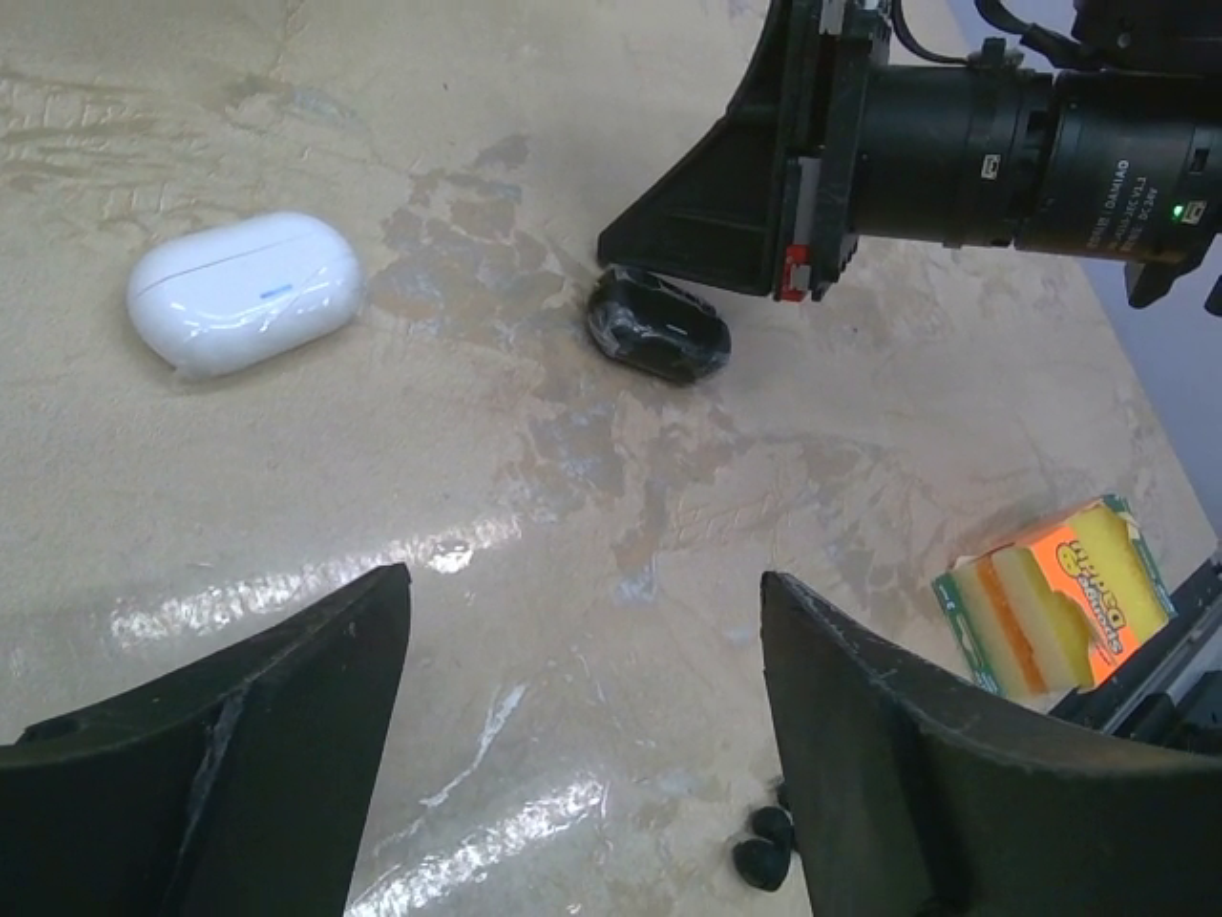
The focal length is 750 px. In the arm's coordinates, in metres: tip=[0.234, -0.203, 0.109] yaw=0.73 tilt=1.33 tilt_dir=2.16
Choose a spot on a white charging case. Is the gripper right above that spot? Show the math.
White charging case: pixel (226, 297)
Where the gripper would land: (427, 667)
Error right in the image ≈ -0.076 m
Error up in the image ≈ 0.089 m
Image right, in the arm's axes = (cos(yaw), sin(yaw)) = (cos(0.73), sin(0.73)) = (0.745, 0.667)
Image up, in the arm's axes = (-sin(yaw), cos(yaw)) = (-0.667, 0.745)
Move = error right · image right + error up · image up = -0.076 · (0.745, 0.667) + 0.089 · (-0.667, 0.745) = (-0.116, 0.016) m
Goal = tip + move = (0.234, -0.203) + (-0.116, 0.016) = (0.118, -0.187) m
Distance to move = √((-0.116)² + 0.016²) = 0.117 m
Lined up (within 0.02 m)? 0.117 ≥ 0.02, so no
